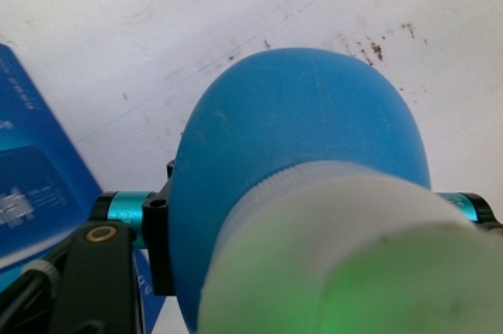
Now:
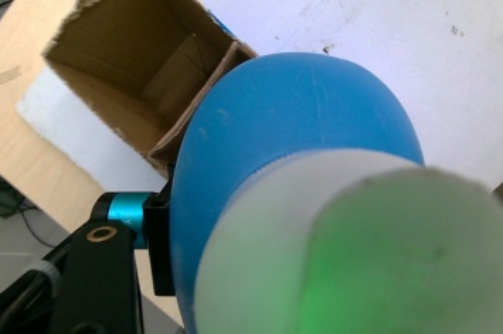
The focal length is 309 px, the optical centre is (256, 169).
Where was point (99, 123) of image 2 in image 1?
out of view
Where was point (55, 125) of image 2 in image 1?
out of view
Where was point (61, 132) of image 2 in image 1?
out of view
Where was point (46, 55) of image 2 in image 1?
out of view
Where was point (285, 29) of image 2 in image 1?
[139, 89]
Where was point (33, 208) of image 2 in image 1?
out of view
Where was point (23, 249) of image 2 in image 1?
out of view
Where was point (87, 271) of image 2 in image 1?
on the gripper
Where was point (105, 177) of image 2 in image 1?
out of view
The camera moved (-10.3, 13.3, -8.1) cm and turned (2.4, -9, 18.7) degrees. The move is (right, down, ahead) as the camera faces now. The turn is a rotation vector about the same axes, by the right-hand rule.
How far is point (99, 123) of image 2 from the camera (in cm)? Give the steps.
Match in image 1: out of view, so can't triangulate
Estimated depth ≈ 37.2 cm
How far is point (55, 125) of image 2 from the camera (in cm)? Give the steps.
Match in image 1: out of view, so can't triangulate
Estimated depth ≈ 37.6 cm
